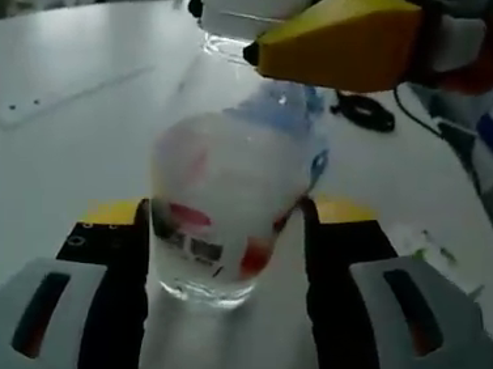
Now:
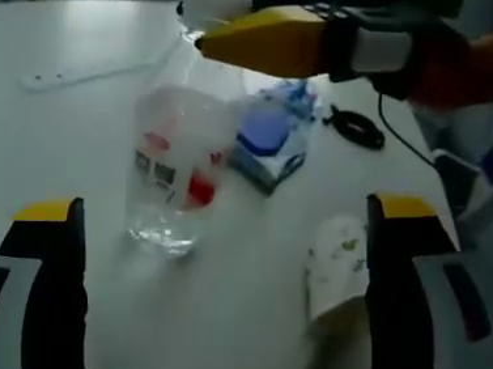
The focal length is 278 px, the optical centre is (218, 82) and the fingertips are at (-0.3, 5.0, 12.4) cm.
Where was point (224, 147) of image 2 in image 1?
[287, 204]
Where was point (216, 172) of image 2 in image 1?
[276, 234]
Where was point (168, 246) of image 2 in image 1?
[216, 297]
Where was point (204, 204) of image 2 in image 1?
[260, 270]
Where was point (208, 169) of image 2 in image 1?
[268, 236]
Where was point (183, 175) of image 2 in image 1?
[234, 249]
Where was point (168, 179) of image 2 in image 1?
[212, 256]
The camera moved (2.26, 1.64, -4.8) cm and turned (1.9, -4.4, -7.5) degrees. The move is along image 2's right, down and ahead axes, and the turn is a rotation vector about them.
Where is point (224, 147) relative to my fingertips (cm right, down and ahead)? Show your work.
In image 1: (287, 204)
Lens distortion: too large to triangulate
Estimated depth ≈ 13.3 cm
Right of the camera = (x − centre x) × depth / focal length = (224 − 218) × 13.3 / 278 = 0.3 cm
Down from the camera = (y − centre y) × depth / focal length = (147 − 82) × 13.3 / 278 = 3.1 cm
Offset = (right, down, depth) − fingertips = (0.3, 3.1, 13.3) − (-0.3, 5.0, 12.4) = (0.6, -1.9, 0.9) cm
Would closing now pinch that exact spot? no
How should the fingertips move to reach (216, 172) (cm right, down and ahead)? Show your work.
In image 1: (276, 234)
Lens distortion: too large to triangulate
Estimated depth ≈ 13.7 cm
Right of the camera ≈ -0.1 cm
Down from the camera ≈ 4.6 cm
Offset = (right, down, depth) − fingertips = (-0.1, 4.6, 13.7) − (-0.3, 5.0, 12.4) = (0.2, -0.4, 1.3) cm
Would closing now pinch that exact spot? maybe
